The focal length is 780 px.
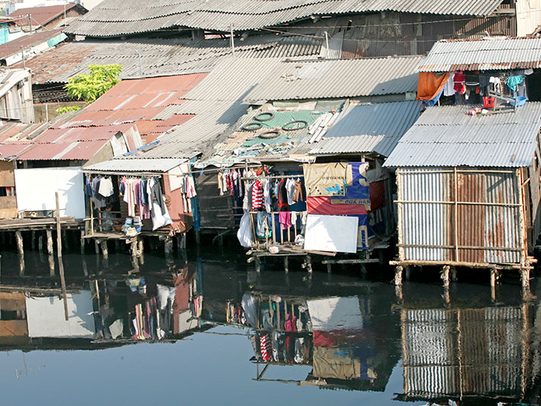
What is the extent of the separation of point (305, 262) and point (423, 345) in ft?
20.1

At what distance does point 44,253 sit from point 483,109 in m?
16.1

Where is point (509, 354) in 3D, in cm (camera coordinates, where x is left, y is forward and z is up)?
(-468, 1530, -296)

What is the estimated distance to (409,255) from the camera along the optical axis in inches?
757

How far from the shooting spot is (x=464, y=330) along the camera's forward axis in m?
16.8

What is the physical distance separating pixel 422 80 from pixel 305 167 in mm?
3999

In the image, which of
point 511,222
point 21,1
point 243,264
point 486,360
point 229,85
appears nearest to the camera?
point 486,360

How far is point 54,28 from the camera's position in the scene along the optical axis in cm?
5103

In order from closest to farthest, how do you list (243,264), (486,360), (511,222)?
(486,360) → (511,222) → (243,264)

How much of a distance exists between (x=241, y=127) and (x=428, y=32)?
10600mm

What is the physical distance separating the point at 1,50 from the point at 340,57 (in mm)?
20382

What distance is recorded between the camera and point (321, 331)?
17.8 meters

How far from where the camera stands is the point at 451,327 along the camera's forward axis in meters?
17.0

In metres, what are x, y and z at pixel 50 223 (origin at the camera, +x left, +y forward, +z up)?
(7.56, 26.59, -0.70)

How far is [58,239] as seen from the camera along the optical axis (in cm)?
2631

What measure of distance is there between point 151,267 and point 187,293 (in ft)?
9.95

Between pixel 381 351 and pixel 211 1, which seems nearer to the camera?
pixel 381 351

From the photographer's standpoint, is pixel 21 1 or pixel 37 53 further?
pixel 21 1

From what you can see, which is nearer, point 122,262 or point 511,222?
point 511,222

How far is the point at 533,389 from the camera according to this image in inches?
541

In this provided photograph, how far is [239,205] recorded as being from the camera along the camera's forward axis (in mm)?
25142

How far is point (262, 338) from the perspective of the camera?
17890 mm

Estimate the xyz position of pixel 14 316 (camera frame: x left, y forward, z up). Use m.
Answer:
(7.09, 21.33, -3.14)
